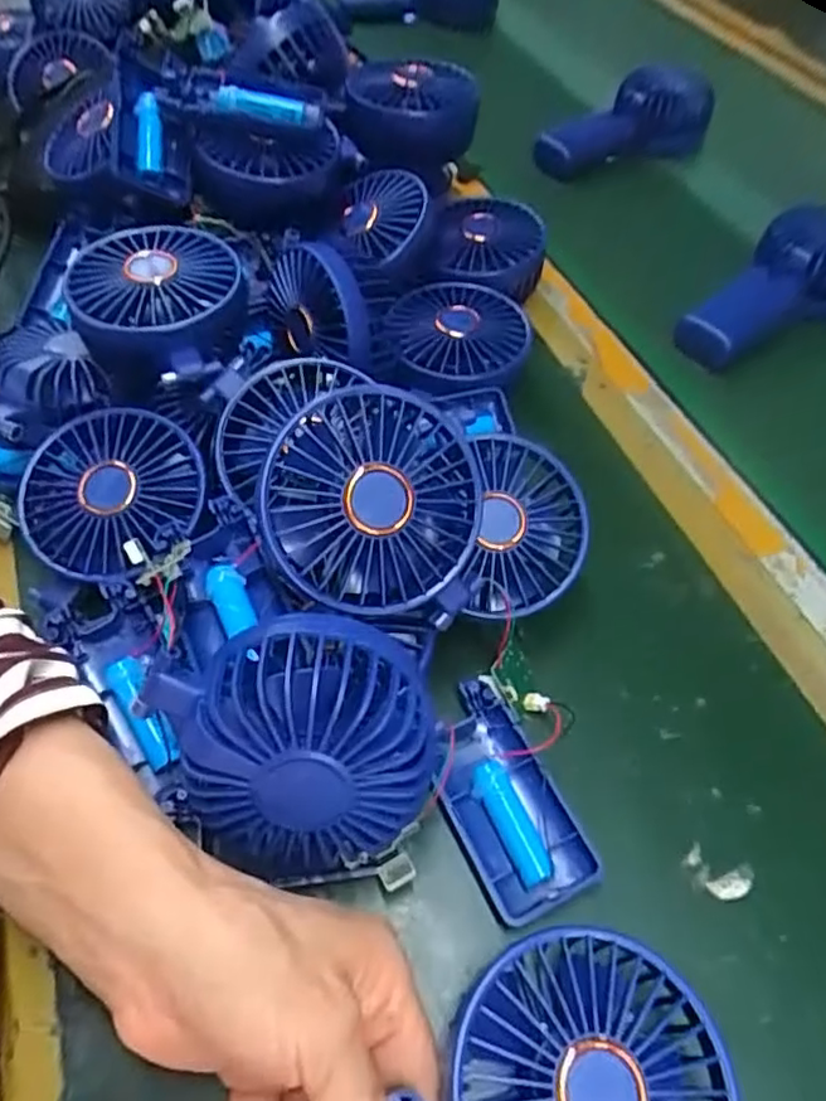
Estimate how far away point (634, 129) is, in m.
0.601
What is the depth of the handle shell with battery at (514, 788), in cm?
29.5
